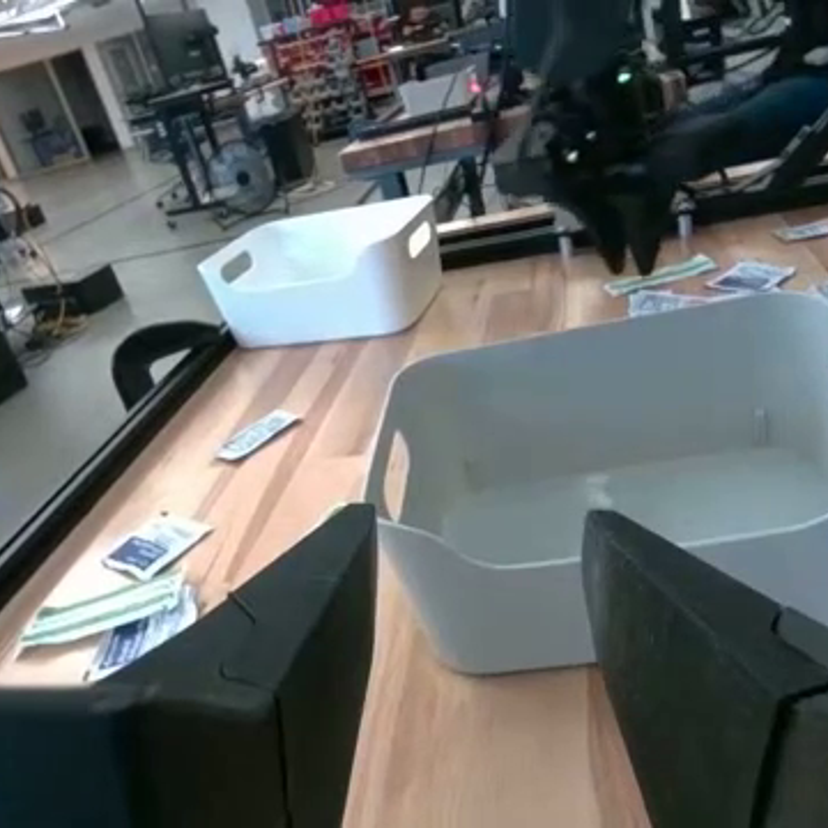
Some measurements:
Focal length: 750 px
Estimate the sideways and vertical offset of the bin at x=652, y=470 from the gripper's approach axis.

4.1 in to the right / 3.8 in down

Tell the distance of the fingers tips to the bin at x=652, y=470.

About 11.4 in

